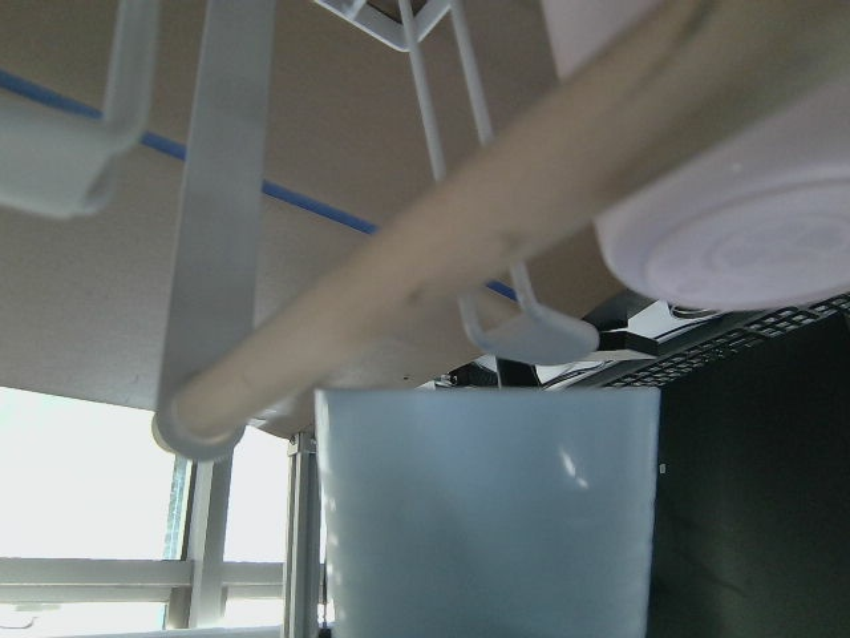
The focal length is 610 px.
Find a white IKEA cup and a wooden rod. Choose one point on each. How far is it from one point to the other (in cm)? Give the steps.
White IKEA cup: pixel (488, 512), depth ≈ 10.0 cm
Wooden rod: pixel (704, 67), depth ≈ 5.2 cm
Offset across the image ≈ 5.5 cm
Depth offset = 10.0 - 5.2 = 4.8 cm
Distance = sqrt(offset across the image^2 + depth offset^2) = sqrt(5.5^2 + 4.8^2) = 7.3 cm
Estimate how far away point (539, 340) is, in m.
0.137
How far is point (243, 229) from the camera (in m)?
0.155
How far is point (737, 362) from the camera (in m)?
0.488
